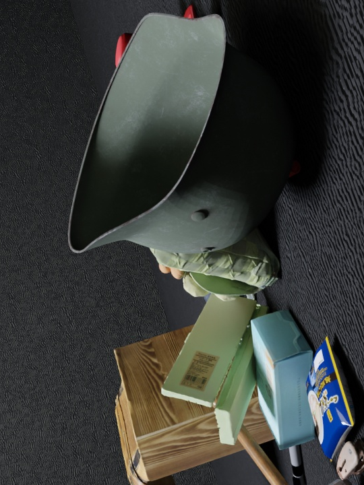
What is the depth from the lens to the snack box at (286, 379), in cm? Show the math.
Edge pixels: (278, 310), (293, 446)
Actual span across the view ≈ 16.8 cm
Span in the image = sqrt((293 - 278)^2 + (446 - 310)^2) = 137 px
Focal length ≈ 620 px
Depth = focal length * actual span / span in the image = 620 * 16.8 / 137 = 76.0 cm
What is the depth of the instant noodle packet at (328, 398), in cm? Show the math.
Edge pixels: (325, 337), (332, 459)
Actual span across the view ≈ 12.5 cm
Span in the image = sqrt((332 - 325)^2 + (459 - 337)^2) = 122 px
Depth = focal length * actual span / span in the image = 620 * 12.5 / 122 = 63.5 cm
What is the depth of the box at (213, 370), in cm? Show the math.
Edge pixels: (265, 308), (218, 429)
Actual span across the view ≈ 16.8 cm
Span in the image = sqrt((265 - 218)^2 + (429 - 308)^2) = 130 px
Depth = focal length * actual span / span in the image = 620 * 16.8 / 130 = 80.1 cm
